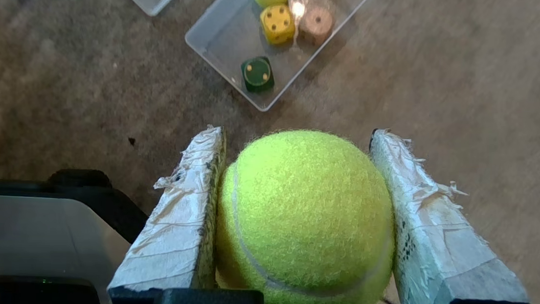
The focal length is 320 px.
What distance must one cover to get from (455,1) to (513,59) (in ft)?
0.511

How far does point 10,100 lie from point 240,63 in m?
0.443

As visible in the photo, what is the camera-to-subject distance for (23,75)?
0.592 meters

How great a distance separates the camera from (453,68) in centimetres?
58.6

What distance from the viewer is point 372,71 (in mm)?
586

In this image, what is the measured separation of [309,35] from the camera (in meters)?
0.544

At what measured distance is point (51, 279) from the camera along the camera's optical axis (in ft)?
1.156

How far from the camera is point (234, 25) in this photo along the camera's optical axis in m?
0.582

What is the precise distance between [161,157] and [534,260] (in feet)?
2.523

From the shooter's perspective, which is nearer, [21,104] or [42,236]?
[42,236]

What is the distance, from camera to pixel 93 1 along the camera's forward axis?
584 mm

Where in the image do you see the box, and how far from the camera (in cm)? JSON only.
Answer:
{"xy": [222, 38], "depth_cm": 58.3}

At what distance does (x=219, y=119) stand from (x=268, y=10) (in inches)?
8.25

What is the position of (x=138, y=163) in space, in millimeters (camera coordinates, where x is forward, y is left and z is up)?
(597, 251, -23)

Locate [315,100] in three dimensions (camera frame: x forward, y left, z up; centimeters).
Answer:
(58.9, -8.4, 9.6)

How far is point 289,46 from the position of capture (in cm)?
58.2

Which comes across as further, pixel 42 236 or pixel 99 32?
pixel 99 32
